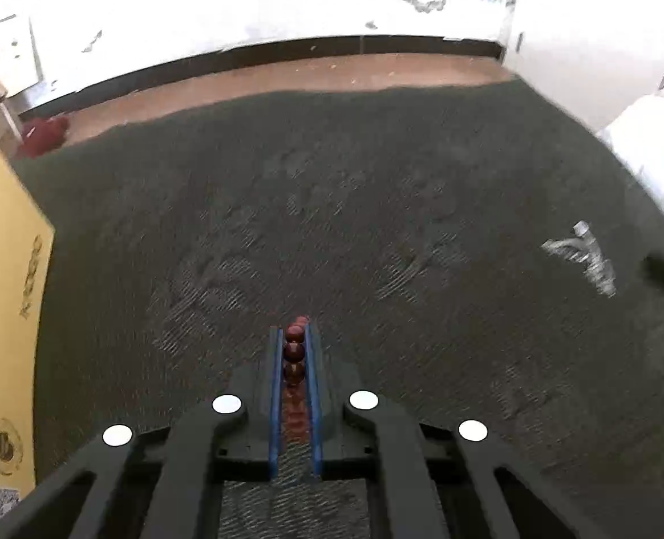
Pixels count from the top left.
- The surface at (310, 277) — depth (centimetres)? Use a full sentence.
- The z-distance from the camera to the surface at (310, 277) is 23.3 centimetres.
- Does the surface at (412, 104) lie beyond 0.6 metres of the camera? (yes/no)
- no
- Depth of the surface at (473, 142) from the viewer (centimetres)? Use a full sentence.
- Along the camera's viewing axis, the surface at (473, 142) is 32.6 centimetres out.
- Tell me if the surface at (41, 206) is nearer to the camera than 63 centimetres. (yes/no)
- yes
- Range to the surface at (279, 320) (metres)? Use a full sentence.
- Relative to the camera, the surface at (279, 320) sits at a depth of 0.215 metres.
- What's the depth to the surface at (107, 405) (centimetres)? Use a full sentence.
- From the viewpoint of this photo, the surface at (107, 405) is 17.3 centimetres away.
